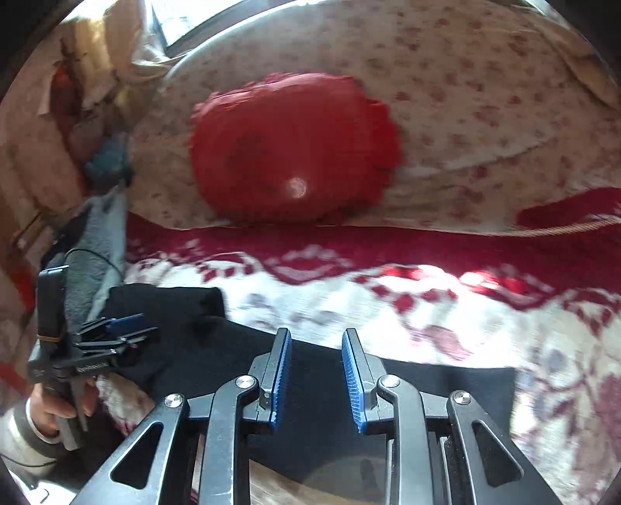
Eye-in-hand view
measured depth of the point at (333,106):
29.6 cm
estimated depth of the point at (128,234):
51.3 cm
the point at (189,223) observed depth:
61.0 cm
